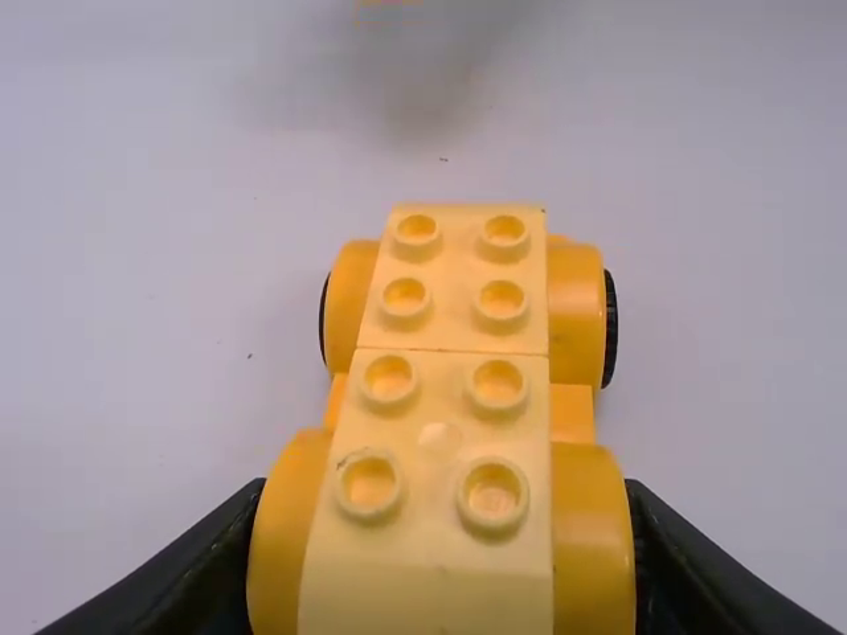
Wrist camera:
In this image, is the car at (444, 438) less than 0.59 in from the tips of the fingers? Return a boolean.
False
